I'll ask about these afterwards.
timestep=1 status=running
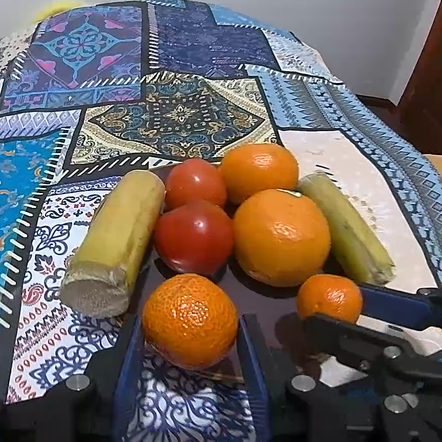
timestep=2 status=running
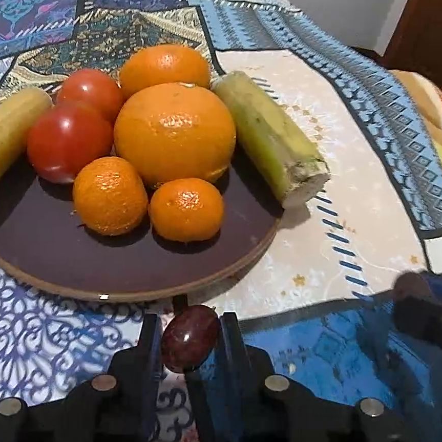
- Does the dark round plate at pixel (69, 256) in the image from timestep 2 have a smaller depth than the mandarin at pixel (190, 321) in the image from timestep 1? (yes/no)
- No.
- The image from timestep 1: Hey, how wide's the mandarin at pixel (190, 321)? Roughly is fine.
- 4 cm.
